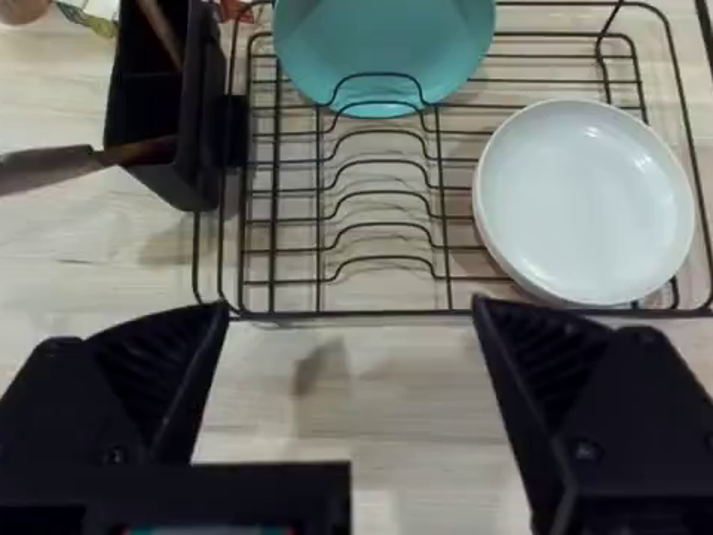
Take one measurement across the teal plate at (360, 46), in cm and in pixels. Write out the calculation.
Real size: about 17.1 cm
Edges: (280, 58), (482, 58)
Size in the image = 482 - 280 = 202 px
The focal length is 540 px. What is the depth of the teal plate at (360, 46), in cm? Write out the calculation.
Distance from the camera = focal length * real size / size in the image = 540 * 17.1 / 202 = 45.7 cm
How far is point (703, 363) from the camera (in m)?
0.457
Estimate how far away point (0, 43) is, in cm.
52.9
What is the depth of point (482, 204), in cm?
42.2
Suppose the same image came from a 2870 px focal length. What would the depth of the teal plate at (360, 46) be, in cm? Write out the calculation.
Distance from the camera = focal length * real size / size in the image = 2870 * 17.1 / 202 = 243.0 cm
